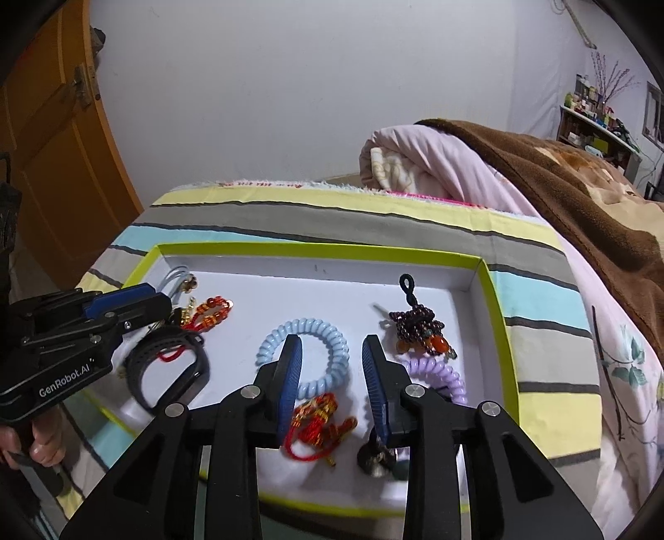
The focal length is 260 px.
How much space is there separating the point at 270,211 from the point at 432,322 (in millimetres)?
207

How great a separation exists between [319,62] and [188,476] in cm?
123.2

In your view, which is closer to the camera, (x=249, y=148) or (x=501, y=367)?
(x=501, y=367)

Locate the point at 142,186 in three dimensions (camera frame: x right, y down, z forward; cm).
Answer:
(-97.3, -48.0, 99.4)

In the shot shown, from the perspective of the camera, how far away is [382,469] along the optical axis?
0.331 feet

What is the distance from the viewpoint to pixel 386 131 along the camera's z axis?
0.496 meters

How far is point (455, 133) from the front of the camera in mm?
417

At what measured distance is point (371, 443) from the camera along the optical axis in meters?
0.110

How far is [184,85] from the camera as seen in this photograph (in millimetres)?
720

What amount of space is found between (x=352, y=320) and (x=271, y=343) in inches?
2.21

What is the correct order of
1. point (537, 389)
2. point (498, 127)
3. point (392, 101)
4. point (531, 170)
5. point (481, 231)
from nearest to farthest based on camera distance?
point (537, 389), point (481, 231), point (531, 170), point (392, 101), point (498, 127)

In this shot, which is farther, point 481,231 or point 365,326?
point 481,231

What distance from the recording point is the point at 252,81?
80.3 cm

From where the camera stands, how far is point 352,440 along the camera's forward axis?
0.383 feet

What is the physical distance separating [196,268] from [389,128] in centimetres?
50.3

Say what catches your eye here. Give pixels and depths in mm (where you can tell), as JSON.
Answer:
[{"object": "black band", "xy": [166, 366]}, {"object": "purple beaded charm", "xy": [419, 328], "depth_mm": 137}, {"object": "lilac spiral tie", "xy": [440, 374]}, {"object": "light blue spiral tie", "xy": [305, 357]}, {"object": "wooden door", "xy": [62, 166]}, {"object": "red knotted cord", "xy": [320, 424]}]

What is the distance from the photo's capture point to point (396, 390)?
8.2 cm

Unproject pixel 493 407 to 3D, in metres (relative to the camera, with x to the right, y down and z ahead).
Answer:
(0.054, 0.042, 0.063)
